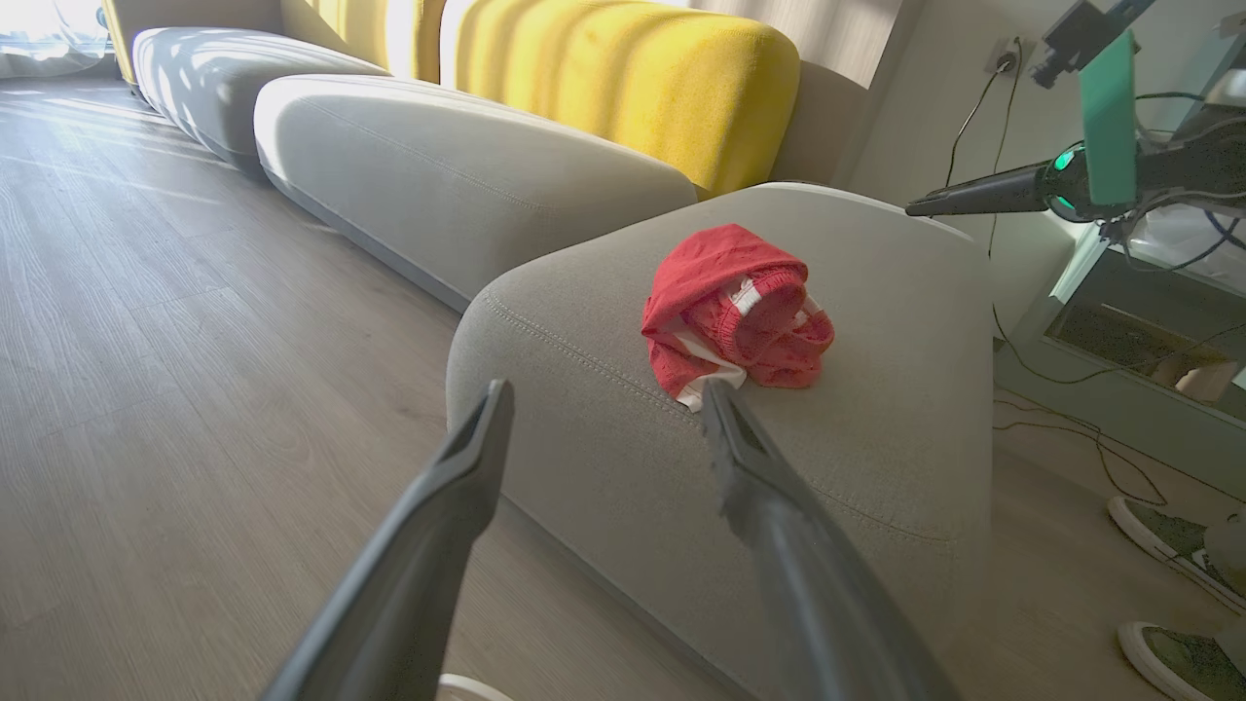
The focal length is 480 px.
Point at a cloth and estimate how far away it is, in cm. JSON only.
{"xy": [733, 324], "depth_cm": 37.5}
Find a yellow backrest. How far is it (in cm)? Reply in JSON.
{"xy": [664, 76], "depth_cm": 112.0}
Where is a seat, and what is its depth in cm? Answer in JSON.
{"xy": [205, 66], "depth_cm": 137.7}
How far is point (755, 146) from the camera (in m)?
1.118
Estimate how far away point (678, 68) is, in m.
1.094
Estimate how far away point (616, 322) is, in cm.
47.9
